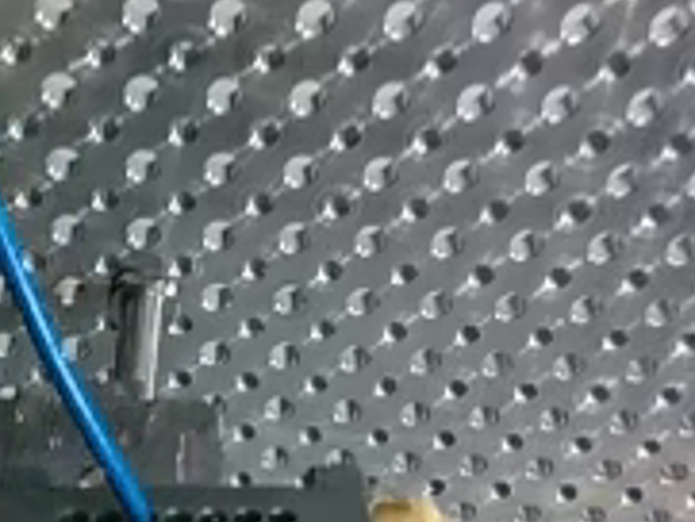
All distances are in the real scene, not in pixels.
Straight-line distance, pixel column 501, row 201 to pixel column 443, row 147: 2.3 centimeters.
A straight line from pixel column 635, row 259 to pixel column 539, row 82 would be 6.2 centimeters long.
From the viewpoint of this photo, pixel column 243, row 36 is 28.5 centimeters away.
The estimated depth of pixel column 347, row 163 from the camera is 30.7 centimeters.
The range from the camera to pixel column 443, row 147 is 30.7 centimeters.
